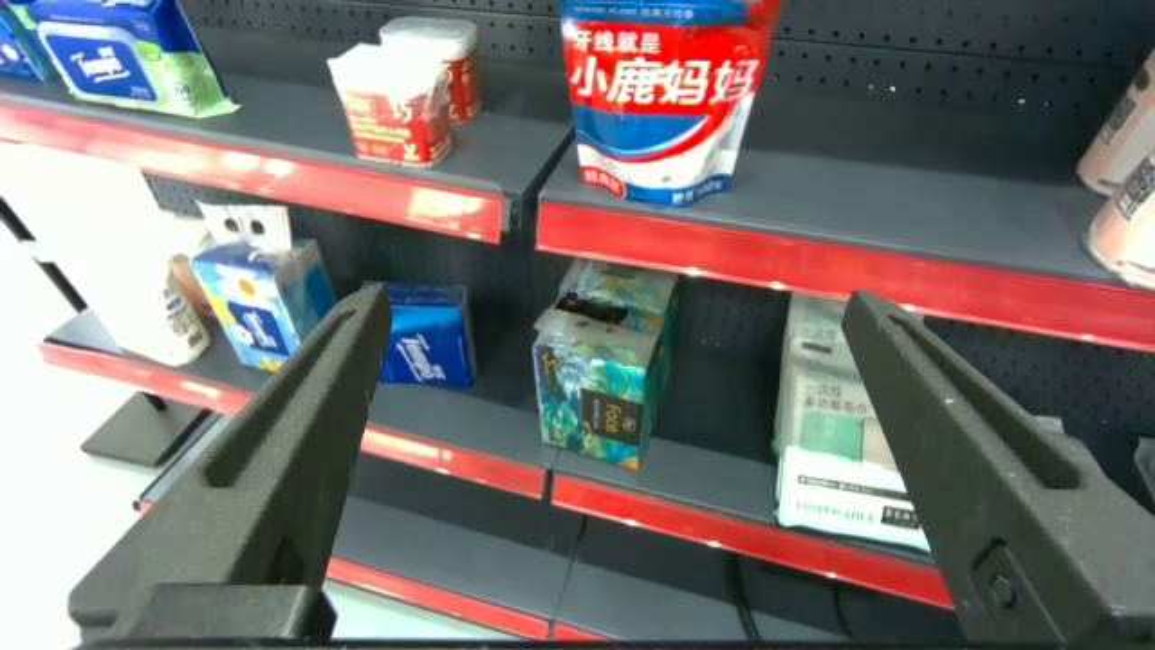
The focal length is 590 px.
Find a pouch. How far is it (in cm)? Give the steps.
Location: (659, 91)
Endpoints: (571, 103), (751, 103)
Span in pixels = 751 - 571 = 180 px
Actual span ≈ 13.3 cm
Depth = focal length * actual span / span in pixels = 590 * 13.3 / 180 = 43.6 cm
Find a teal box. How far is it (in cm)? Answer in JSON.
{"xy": [605, 371], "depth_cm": 62.9}
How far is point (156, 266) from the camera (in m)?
0.756
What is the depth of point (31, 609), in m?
1.033
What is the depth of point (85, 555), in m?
1.106
